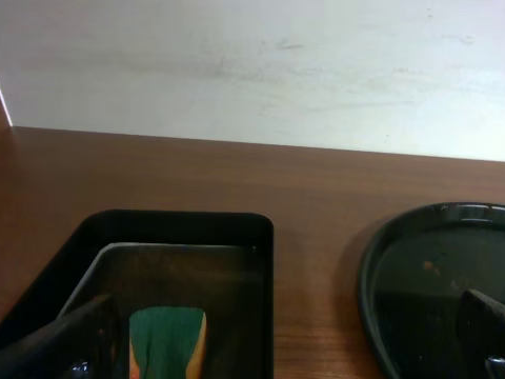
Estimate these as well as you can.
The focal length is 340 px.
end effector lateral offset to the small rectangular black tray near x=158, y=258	13.7 cm left
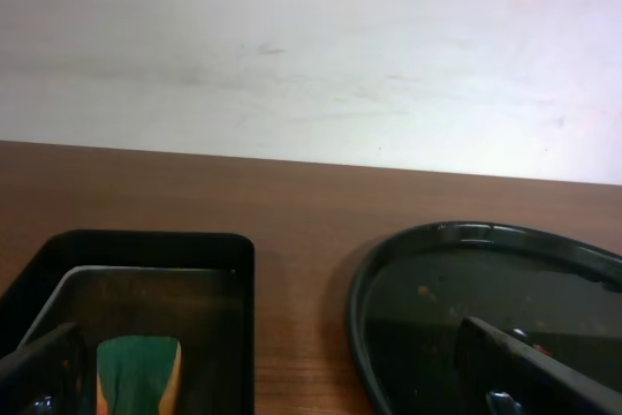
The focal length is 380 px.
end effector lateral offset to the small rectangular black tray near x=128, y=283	13.7 cm left
